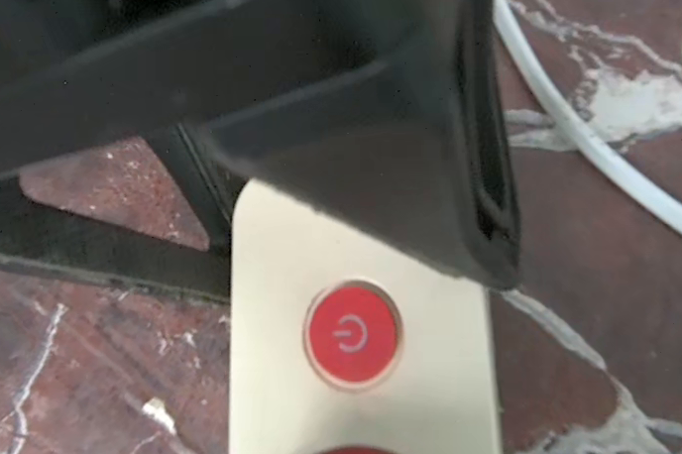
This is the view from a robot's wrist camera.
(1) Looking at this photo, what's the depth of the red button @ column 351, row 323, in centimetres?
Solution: 11.4 centimetres
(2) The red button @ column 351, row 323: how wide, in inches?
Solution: 0.6 inches
